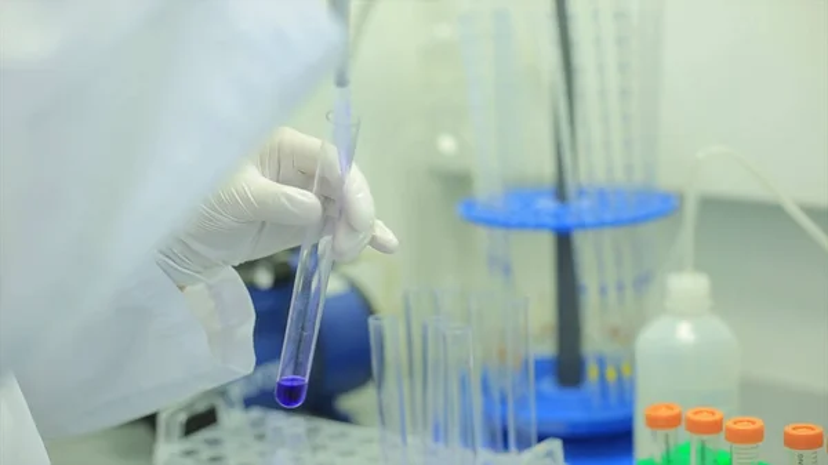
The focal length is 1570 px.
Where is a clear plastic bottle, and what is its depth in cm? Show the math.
Position in the image: (685, 355)
Edges: (643, 458), (703, 273)
Size in the image = √((703 - 643)² + (458 - 273)²) = 194 px
True size ≈ 14.5 cm
Depth = focal length × true size / size in the image = 1570 × 14.5 / 194 = 117.3 cm
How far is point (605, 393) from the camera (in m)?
1.285
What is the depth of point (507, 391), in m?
1.152
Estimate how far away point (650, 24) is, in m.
1.286
